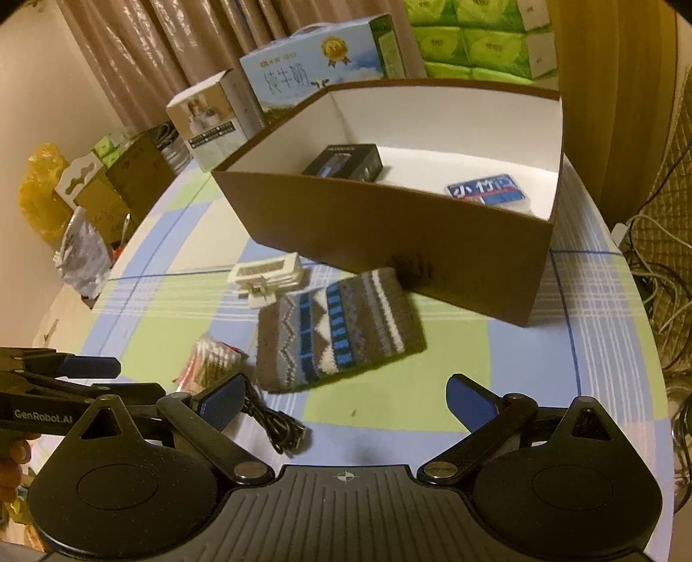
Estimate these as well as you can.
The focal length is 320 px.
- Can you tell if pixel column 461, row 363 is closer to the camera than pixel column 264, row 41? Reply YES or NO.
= YES
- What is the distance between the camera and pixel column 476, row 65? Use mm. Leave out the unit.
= 417
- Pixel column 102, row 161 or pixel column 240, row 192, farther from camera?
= pixel column 102, row 161
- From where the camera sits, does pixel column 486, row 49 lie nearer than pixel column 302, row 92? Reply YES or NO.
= YES
